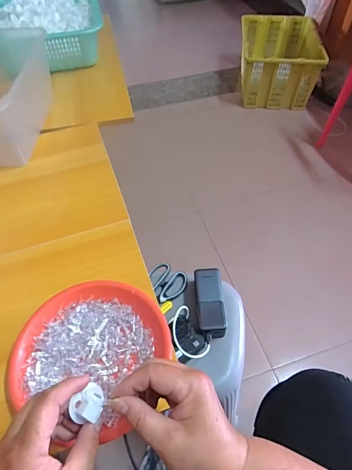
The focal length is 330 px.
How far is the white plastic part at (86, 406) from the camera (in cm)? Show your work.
Edge pixels: (90, 382), (90, 423)
True span ≈ 3.6 cm
Apparent span = 423 - 382 = 41 px
Distance = focal length × true span / apparent span = 330 × 3.6 / 41 = 29.0 cm
